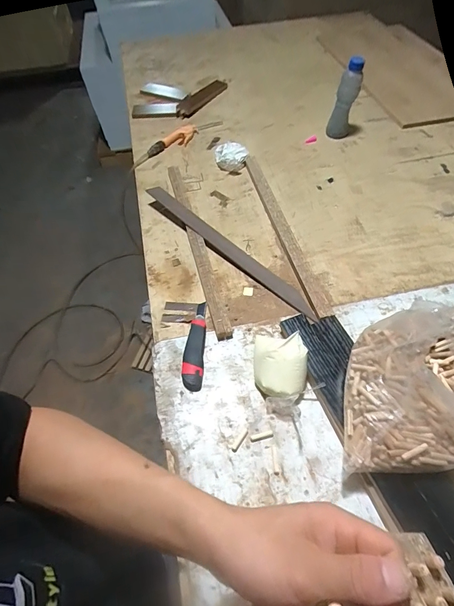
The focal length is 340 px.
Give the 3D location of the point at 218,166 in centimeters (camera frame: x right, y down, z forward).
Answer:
(-2.4, -37.6, 94.2)

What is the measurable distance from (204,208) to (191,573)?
0.746 metres

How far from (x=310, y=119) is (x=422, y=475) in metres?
0.943

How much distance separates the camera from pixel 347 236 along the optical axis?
0.819 meters

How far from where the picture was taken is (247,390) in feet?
2.038

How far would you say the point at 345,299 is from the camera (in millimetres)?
728

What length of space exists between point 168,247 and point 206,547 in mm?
678

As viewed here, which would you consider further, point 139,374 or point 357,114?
point 139,374

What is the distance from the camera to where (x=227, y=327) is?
0.674m

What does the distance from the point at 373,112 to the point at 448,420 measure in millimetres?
951

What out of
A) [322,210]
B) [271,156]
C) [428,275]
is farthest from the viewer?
[271,156]

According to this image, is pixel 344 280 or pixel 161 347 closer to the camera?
pixel 161 347

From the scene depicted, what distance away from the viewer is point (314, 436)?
0.575 m

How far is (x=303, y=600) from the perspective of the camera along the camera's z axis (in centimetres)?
20.0

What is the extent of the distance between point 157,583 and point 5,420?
28.9cm

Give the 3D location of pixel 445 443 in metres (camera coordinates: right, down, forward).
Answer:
(0.319, 0.205, 0.497)

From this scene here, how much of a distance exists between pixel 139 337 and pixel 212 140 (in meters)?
0.952

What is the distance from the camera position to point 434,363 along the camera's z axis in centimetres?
58.6

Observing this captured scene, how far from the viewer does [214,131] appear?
1043mm

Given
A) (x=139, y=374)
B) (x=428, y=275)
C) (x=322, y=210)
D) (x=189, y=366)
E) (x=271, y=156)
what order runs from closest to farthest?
(x=189, y=366)
(x=428, y=275)
(x=322, y=210)
(x=271, y=156)
(x=139, y=374)

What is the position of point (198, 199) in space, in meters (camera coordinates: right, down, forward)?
(-0.077, -0.276, 0.906)

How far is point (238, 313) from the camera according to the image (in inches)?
28.14

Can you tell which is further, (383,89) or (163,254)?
(383,89)
